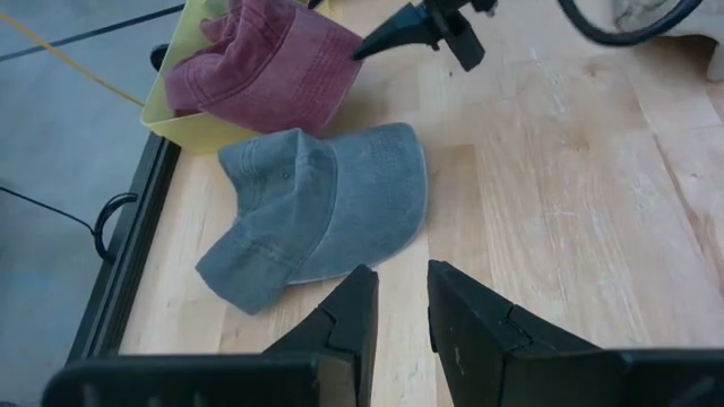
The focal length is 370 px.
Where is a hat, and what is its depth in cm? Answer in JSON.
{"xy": [333, 192], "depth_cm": 29.5}
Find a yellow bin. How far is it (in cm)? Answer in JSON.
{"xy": [199, 131], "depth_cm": 39.5}
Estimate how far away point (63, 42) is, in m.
2.812
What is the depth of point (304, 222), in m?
0.280
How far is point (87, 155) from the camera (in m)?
2.045
